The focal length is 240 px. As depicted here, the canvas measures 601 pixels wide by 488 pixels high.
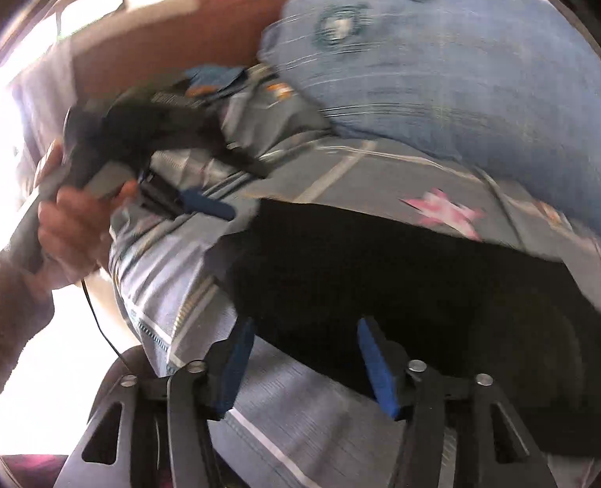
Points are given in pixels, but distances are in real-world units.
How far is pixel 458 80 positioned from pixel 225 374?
0.481m

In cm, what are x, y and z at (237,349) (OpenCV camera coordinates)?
(-2.6, 4.3, 9.0)

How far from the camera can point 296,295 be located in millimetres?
176

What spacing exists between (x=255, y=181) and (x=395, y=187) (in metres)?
0.199

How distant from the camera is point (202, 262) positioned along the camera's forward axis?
0.227 meters

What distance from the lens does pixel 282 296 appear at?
178 mm

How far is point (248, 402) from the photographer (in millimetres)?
133

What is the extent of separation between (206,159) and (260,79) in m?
0.293

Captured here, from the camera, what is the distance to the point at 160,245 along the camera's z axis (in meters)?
0.275

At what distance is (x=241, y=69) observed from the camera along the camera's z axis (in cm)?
42.1

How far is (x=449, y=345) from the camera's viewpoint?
118 millimetres

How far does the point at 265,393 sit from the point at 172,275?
158 mm

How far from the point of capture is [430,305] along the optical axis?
0.465ft

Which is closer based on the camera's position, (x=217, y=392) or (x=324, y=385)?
(x=217, y=392)

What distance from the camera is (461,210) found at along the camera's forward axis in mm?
220

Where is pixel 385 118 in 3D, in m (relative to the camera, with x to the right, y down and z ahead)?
(0.159, -0.242, 0.398)

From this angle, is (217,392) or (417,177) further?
(417,177)

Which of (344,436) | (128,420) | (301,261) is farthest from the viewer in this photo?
(301,261)

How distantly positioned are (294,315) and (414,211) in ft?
0.532

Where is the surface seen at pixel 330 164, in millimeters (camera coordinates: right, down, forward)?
(45, -120, 352)

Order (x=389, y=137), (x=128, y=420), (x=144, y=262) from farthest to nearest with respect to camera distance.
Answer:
(x=389, y=137) → (x=144, y=262) → (x=128, y=420)

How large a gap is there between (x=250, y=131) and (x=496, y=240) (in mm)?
429

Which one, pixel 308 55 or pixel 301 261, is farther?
pixel 308 55
